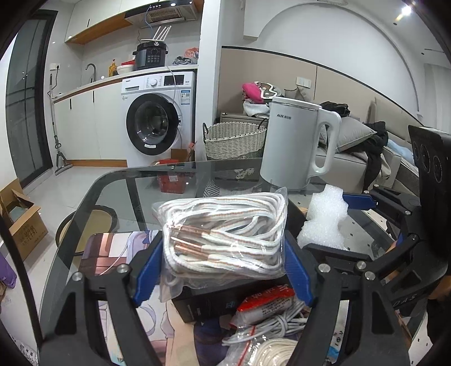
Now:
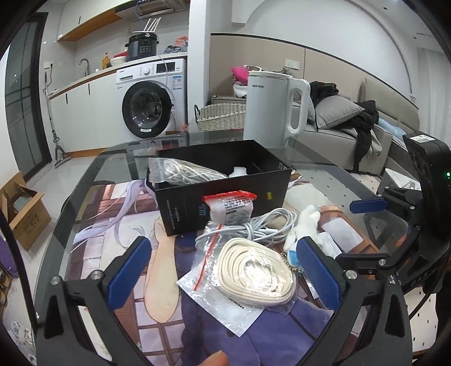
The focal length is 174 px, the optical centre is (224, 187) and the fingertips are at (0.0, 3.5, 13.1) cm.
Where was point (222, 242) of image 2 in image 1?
[255, 345]
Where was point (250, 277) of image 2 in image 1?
out of view
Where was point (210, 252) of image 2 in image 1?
[243, 360]
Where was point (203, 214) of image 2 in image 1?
[230, 307]
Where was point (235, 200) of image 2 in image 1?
[274, 302]
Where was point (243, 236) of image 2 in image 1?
[277, 332]
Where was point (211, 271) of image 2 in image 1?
out of view
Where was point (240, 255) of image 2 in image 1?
[274, 357]
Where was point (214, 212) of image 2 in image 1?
[249, 319]
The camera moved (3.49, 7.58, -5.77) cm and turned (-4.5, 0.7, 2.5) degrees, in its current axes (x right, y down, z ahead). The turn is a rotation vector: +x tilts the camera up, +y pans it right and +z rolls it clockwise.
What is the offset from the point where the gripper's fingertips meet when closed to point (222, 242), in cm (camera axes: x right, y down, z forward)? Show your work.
Same point in image 1: (255, 345)
Lens distortion: too large to triangulate
Estimated depth ≈ 17.0 cm
Right of the camera ≈ -0.2 cm
Down from the camera ≈ 5.7 cm
Offset = (right, down, depth) - fingertips = (-0.2, 5.7, 17.0) - (0.0, 3.5, 13.1) = (-0.2, 2.2, 3.9) cm
If I closed now, would that point be between the fingertips? no
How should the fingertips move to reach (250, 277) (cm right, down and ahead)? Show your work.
Same point in image 1: out of view, so can't triangulate
Estimated depth ≈ 14.7 cm
Right of the camera ≈ 2.5 cm
Down from the camera ≈ 8.5 cm
Offset = (right, down, depth) - fingertips = (2.5, 8.5, 14.7) - (0.0, 3.5, 13.1) = (2.5, 5.0, 1.6) cm
If I closed now, would that point be between the fingertips? no
